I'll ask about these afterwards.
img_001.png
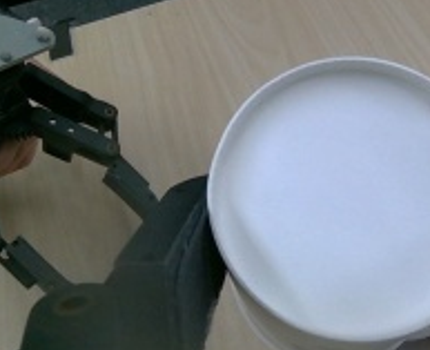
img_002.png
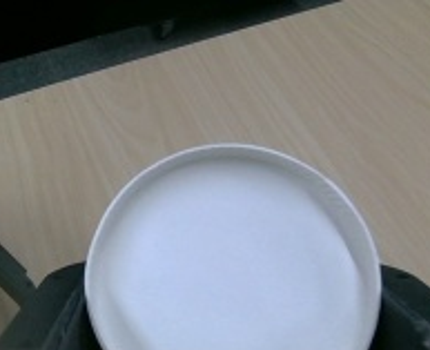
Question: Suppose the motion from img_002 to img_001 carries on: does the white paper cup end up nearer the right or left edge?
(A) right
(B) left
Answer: A

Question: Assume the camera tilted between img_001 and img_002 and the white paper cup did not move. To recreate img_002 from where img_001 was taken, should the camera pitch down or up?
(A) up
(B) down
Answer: A

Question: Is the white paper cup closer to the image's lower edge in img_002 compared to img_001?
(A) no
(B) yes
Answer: B

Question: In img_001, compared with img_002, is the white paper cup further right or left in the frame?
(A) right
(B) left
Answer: A

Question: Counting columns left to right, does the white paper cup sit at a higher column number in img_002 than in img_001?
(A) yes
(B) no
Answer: B

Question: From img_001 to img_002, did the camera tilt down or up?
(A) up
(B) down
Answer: A

